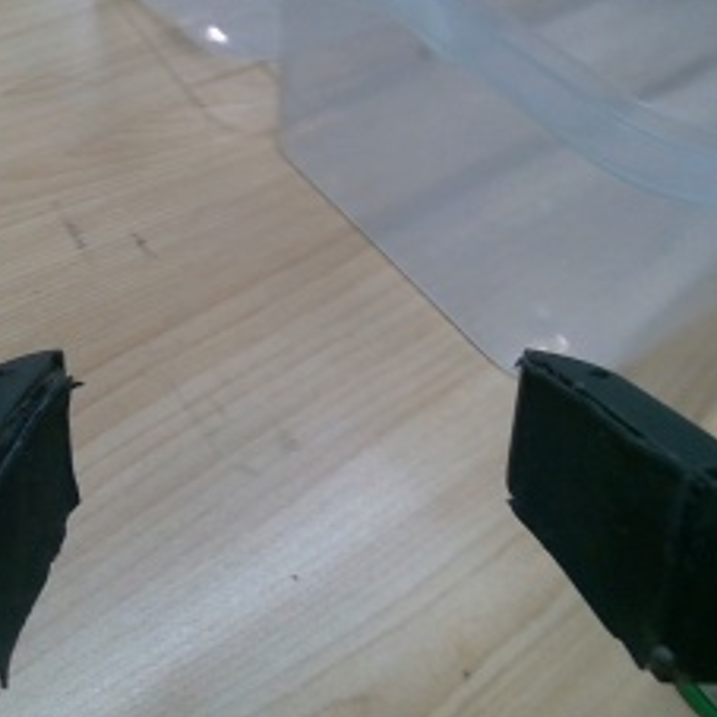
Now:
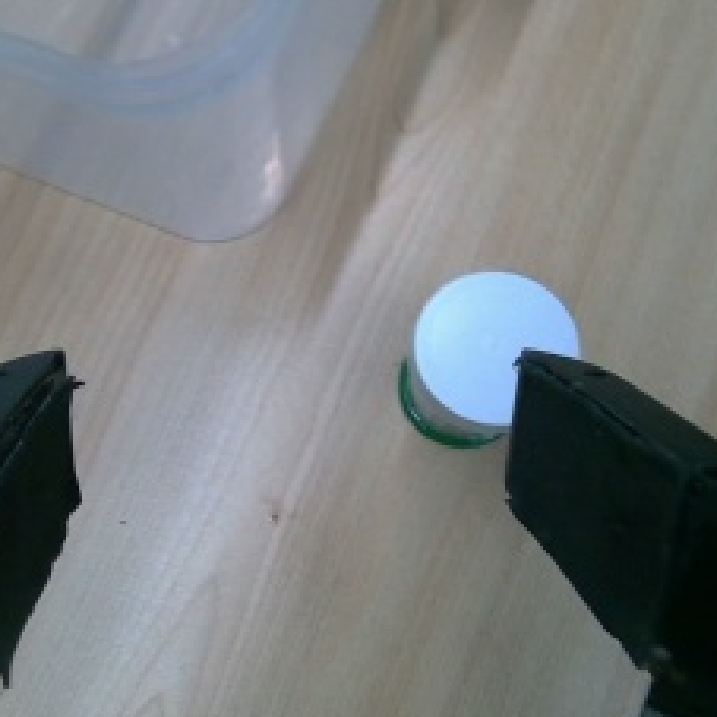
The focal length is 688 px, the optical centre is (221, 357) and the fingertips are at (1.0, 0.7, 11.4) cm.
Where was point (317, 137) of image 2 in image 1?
[650, 348]
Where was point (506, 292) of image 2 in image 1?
out of view
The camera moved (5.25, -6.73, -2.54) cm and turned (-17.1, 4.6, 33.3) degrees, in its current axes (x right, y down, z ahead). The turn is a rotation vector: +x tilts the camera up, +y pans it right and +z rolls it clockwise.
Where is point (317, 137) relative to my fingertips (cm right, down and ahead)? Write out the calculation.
In image 1: (650, 348)
Lens distortion: small
Without the rotation = (650, 348) rotated by (17.1, -4.6, -33.3) degrees = (480, -87)
Disparity in y = -87 - 137 = -224 px
Pixels from centre = -87 - 357 = -444 px
Depth = (focal length × move down - pixels from centre × move ahead) / disparity = (688 × (-6.73) - (-444) × (-2.54)) / (-224) = (-4630.24 - 1127.76) / (-224) = -5758 / (-224) = 25.7 cm
Right of the camera = (x - centre x) × depth / focal length = (317 - 221) × 25.7 / 688 = 3.6 cm
Down from the camera = (y - centre y) × depth / focal length = (137 - 357) × 25.7 / 688 = -8.2 cm
From the fingertips = (right, down, depth) - fingertips = (3.6, -8.2, 25.7) - (1.0, 0.7, 11.4) = (2.6, -8.9, 14.3) cm
Between the fingers? no
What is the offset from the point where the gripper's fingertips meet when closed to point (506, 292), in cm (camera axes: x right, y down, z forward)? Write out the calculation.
In image 1: out of view, so can't triangulate
Estimated depth ≈ 17.6 cm
Right of the camera = (x - centre x) × depth / focal length = (506 - 221) × 17.6 / 688 = 7.3 cm
Down from the camera = (y - centre y) × depth / focal length = (292 - 357) × 17.6 / 688 = -1.7 cm
From the fingertips = (right, down, depth) - fingertips = (7.3, -1.7, 17.6) - (1.0, 0.7, 11.4) = (6.3, -2.4, 6.2) cm
Between the fingers? no
